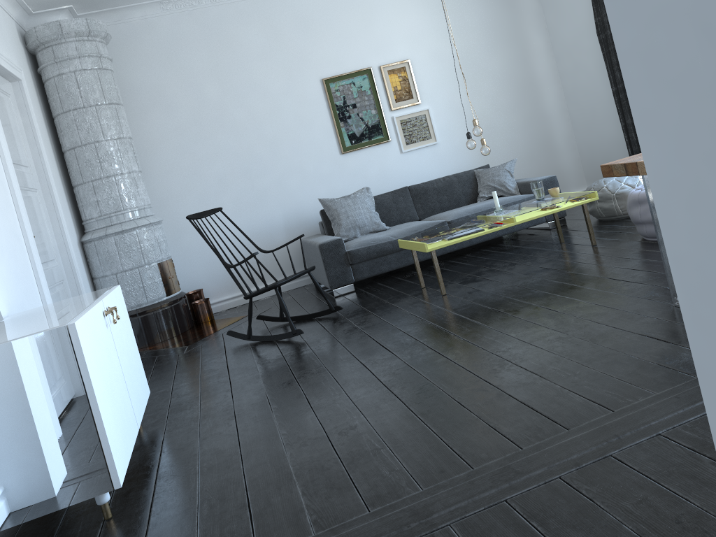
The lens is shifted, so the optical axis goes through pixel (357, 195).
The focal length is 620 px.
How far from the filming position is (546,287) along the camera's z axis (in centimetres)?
380

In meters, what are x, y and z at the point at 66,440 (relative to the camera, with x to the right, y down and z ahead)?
(-1.02, 0.85, 2.15)

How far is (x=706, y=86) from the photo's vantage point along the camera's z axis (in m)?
0.38

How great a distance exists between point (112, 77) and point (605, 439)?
5.07 m

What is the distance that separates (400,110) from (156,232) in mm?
2829

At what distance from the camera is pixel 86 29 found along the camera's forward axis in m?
5.32

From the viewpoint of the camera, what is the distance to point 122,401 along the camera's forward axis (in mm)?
2592

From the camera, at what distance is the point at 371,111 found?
259 inches

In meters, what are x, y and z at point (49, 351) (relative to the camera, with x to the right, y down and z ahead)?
(-1.07, 0.54, 2.14)

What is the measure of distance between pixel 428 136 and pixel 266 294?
2.42 m

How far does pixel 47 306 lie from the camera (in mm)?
6172

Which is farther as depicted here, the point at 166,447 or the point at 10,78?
the point at 10,78

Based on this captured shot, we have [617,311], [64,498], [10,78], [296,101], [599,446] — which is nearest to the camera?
[599,446]

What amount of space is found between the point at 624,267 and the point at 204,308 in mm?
3690

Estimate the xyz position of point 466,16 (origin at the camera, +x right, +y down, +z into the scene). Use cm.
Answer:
(122, -200, 689)

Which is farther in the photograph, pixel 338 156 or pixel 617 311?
pixel 338 156

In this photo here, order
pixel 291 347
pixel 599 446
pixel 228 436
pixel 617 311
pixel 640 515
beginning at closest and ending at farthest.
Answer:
pixel 640 515 → pixel 599 446 → pixel 228 436 → pixel 617 311 → pixel 291 347

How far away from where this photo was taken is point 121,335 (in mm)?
2963

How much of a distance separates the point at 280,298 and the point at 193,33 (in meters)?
3.23

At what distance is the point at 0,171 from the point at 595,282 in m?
3.62

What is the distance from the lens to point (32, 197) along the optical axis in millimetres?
4479

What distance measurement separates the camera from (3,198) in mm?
3631
